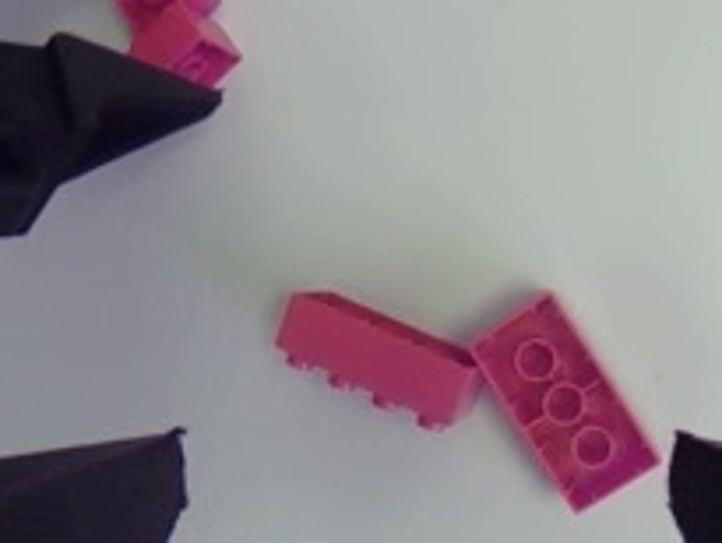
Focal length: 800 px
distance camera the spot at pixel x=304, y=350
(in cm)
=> 25.2 cm.
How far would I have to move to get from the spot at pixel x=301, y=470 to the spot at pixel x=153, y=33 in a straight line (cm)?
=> 16.7 cm.
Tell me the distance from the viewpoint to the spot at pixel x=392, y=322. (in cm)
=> 26.9 cm.
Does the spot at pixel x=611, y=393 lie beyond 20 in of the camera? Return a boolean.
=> False
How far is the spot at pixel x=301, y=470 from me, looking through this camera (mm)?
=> 286 mm.
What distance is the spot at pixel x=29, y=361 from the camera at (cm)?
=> 33.1 cm.
